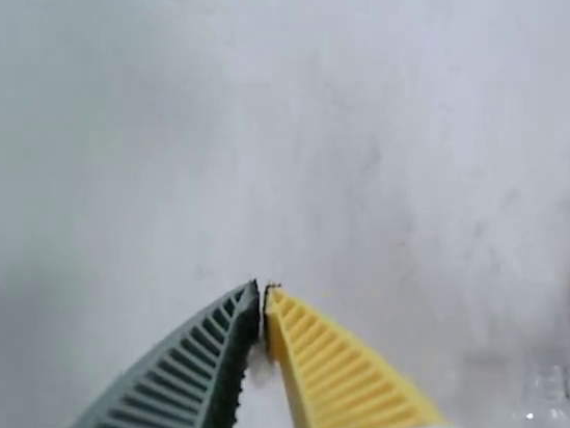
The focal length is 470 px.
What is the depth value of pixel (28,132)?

21.9cm

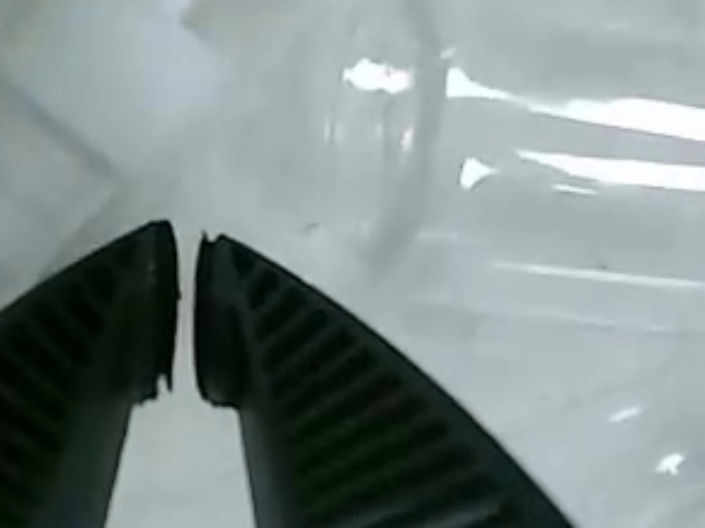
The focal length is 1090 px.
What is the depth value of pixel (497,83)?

16.5cm

